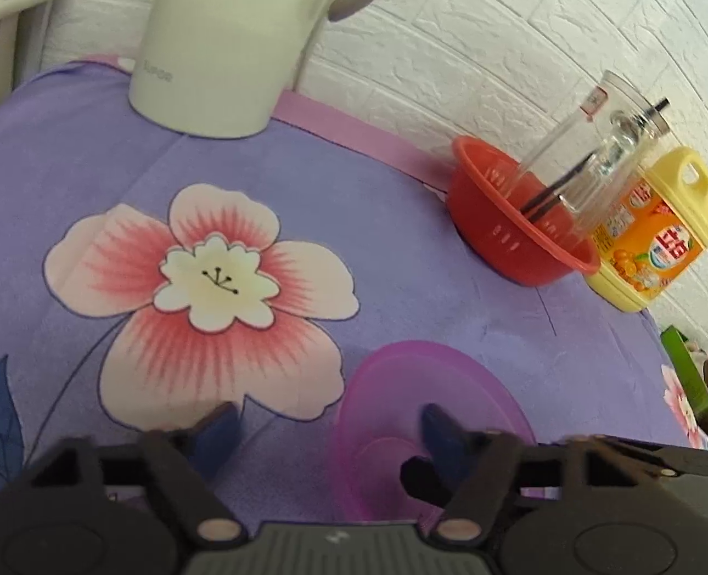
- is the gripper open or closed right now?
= it's open, with a wide gap between the two fingers.
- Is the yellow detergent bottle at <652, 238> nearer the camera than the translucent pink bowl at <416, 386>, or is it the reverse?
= translucent pink bowl
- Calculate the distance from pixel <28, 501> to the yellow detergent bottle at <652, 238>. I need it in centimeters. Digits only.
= 56.7
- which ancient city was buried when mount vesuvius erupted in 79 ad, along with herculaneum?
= pompeii
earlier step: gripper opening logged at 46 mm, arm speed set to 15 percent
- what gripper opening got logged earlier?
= 46 mm
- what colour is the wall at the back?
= the wall is white.
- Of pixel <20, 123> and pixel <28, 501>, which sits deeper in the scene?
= pixel <20, 123>
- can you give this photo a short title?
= gripper above a tabletop by a brick wall
